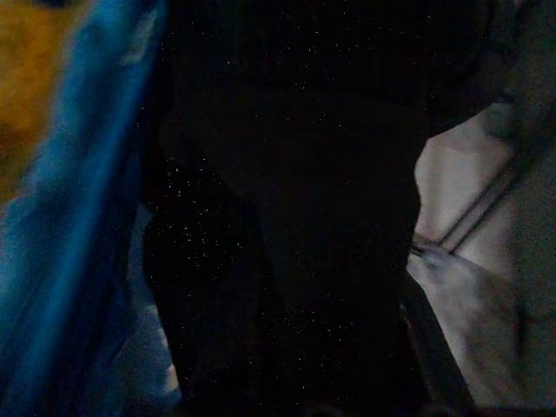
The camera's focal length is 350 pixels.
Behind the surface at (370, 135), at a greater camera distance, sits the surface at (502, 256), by 0.758m.
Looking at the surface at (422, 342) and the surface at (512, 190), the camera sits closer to the surface at (422, 342).
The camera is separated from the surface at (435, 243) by 0.808m.
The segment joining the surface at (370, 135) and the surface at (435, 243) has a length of 0.824m.
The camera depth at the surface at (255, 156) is 0.070m.
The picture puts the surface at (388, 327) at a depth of 0.060m.
